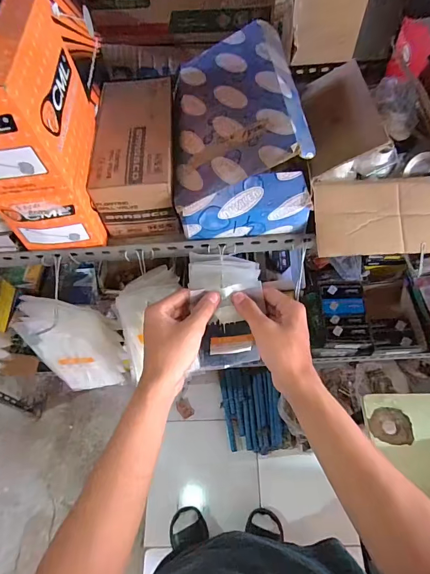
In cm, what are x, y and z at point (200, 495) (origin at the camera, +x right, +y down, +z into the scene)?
(-5.2, 73.8, 127.0)

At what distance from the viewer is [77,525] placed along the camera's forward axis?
1.079 feet

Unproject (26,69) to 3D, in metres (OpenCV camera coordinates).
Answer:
(-0.182, -0.209, 0.345)

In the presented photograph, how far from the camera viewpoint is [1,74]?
1.034 feet

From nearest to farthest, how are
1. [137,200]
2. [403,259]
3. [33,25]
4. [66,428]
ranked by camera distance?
[33,25] < [137,200] < [403,259] < [66,428]

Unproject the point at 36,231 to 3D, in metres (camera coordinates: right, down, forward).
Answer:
(-0.243, -0.076, 0.488)

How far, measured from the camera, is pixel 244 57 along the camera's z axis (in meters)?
0.517

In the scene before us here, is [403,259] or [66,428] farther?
[66,428]

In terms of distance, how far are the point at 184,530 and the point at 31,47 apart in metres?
1.343

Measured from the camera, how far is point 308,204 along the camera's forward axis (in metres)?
0.474

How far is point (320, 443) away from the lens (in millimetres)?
390

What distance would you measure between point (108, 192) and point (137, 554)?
4.083 feet

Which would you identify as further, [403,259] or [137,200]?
[403,259]

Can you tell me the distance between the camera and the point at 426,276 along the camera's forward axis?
107.3 centimetres

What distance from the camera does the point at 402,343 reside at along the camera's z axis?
1.009 m

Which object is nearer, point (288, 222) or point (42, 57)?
point (42, 57)

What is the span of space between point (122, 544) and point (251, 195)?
41.3cm

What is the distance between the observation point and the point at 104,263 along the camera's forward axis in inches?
38.47

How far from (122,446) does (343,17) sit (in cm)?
127.5

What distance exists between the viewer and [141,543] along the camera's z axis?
120.9cm

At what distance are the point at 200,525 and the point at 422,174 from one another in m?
1.229

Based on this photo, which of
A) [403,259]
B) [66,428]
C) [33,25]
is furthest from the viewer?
[66,428]

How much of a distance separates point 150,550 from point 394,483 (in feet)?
3.858
